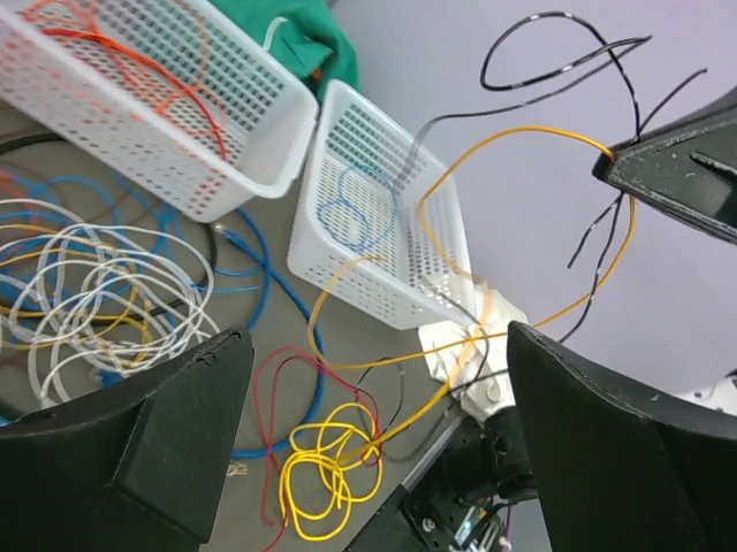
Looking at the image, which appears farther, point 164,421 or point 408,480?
point 408,480

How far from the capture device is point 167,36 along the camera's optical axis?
0.540m

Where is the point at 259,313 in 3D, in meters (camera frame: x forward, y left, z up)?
(0.472, 0.120, -0.038)

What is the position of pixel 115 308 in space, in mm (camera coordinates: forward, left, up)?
(371, 215, -27)

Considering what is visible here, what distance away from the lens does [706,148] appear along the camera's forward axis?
18.8 centimetres

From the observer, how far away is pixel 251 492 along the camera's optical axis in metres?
0.376

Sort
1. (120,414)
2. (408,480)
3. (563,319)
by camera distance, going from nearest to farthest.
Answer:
(120,414), (408,480), (563,319)

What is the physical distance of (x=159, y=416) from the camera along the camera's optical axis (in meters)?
0.087

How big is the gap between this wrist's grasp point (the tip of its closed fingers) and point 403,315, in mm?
427

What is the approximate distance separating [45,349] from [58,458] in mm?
332

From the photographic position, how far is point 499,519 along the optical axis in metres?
0.552

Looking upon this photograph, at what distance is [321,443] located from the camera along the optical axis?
0.446 m

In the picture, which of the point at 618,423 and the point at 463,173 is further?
the point at 463,173

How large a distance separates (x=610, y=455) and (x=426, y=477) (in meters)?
0.465

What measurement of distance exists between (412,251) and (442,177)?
13.5 centimetres

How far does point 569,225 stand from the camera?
70.6cm

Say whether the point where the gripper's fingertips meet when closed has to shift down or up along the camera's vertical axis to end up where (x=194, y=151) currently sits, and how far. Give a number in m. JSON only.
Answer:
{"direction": "up", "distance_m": 0.123}

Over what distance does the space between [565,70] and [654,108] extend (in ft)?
0.439

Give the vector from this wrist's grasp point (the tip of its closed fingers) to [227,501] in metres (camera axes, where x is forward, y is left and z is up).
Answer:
(0.210, 0.119, -0.163)

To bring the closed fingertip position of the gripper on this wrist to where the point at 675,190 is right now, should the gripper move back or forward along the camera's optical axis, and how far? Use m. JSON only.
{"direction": "forward", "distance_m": 0.044}

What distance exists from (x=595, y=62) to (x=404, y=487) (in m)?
0.626

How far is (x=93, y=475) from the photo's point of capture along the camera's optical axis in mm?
68

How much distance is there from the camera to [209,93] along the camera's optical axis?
0.576 metres

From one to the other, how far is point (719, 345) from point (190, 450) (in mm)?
755

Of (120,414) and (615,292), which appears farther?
(615,292)

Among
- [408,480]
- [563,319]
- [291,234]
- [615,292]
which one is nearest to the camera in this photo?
[408,480]

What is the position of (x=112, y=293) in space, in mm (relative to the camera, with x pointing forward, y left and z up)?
(371, 218, -14)
